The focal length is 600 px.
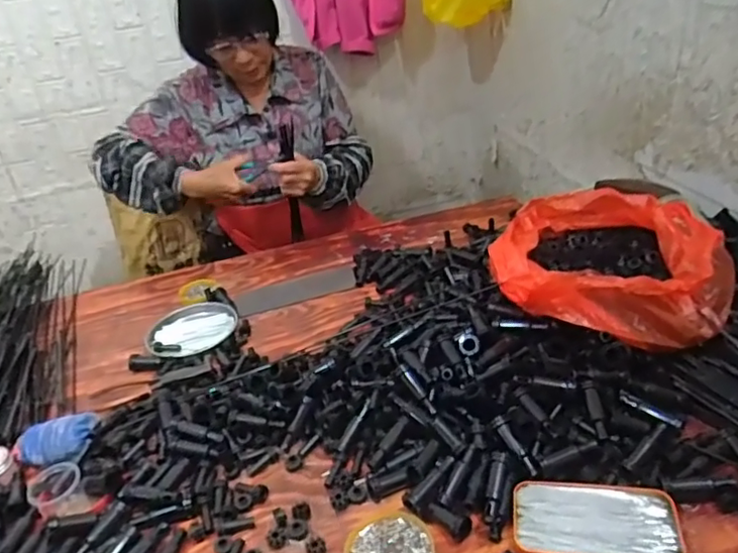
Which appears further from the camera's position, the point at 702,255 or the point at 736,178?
the point at 736,178

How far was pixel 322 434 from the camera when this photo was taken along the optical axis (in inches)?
27.38

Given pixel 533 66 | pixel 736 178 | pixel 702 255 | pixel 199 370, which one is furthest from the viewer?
pixel 533 66

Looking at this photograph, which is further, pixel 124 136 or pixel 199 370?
pixel 124 136

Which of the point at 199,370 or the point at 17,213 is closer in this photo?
the point at 199,370

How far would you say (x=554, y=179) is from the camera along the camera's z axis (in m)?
1.560

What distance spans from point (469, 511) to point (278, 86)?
1.077m

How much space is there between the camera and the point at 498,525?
56.7cm

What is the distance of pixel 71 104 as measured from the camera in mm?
1682

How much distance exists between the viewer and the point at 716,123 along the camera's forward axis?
0.941 metres

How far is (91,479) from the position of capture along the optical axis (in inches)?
26.36

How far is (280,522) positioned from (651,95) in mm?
967

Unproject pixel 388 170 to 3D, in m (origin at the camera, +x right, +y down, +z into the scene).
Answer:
(0.067, -0.369, 2.080)

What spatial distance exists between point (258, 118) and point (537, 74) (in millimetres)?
699

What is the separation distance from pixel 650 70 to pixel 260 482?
3.155 feet

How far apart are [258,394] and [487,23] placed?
1.349 m

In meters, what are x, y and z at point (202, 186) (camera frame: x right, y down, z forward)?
(-0.340, -0.185, 1.236)

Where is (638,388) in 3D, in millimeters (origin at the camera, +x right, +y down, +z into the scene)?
(298, 123, 657)

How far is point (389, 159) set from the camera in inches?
81.23

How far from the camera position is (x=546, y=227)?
2.950 feet

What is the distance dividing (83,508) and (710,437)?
671 millimetres

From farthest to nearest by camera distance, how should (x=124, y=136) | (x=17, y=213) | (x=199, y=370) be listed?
(x=17, y=213) → (x=124, y=136) → (x=199, y=370)

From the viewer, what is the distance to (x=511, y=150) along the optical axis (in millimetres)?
1750
